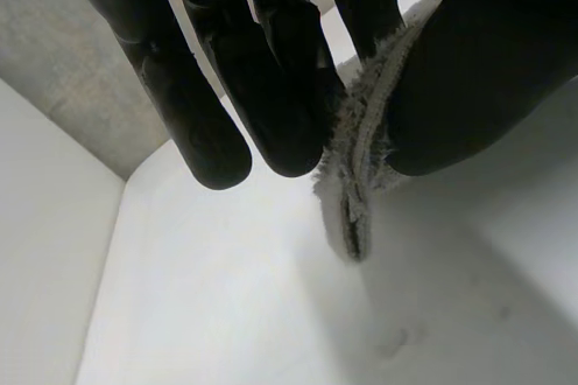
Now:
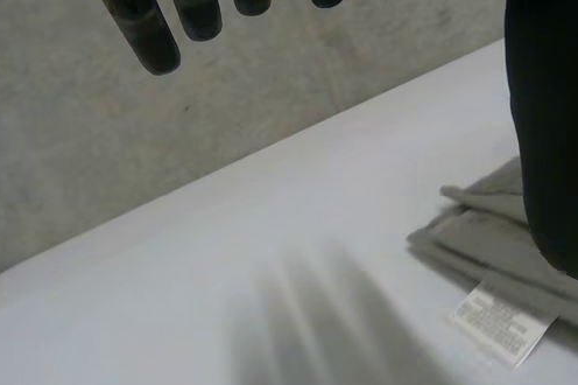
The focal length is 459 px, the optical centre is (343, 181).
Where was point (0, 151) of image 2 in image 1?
[104, 57]
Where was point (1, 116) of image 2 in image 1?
[96, 23]
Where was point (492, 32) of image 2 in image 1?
out of view
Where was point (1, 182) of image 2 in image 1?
[114, 86]
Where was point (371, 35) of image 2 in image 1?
out of view
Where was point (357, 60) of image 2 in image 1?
out of view
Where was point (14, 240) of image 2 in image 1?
[139, 137]
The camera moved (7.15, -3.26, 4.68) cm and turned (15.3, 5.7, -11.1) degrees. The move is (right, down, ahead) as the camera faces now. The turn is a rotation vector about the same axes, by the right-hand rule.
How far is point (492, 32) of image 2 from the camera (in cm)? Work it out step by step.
Same point in image 1: out of view, so can't triangulate
Estimated depth ~ 76.2 cm
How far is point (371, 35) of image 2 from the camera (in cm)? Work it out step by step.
Same point in image 1: out of view, so can't triangulate
Estimated depth ~ 70.2 cm
